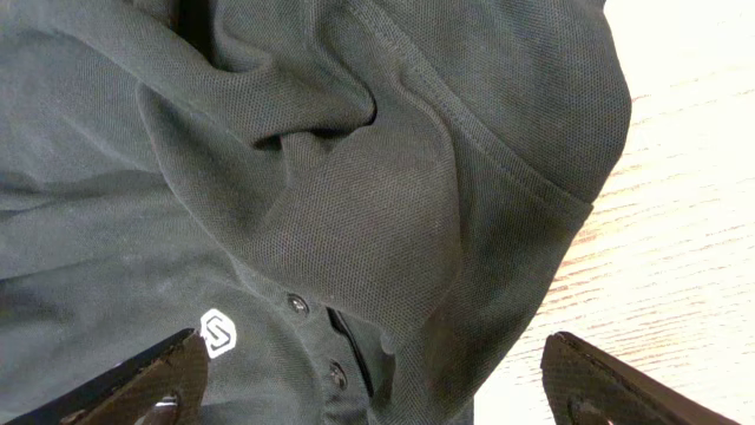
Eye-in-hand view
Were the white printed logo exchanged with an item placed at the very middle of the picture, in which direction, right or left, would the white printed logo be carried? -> Right
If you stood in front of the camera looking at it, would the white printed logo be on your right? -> Yes
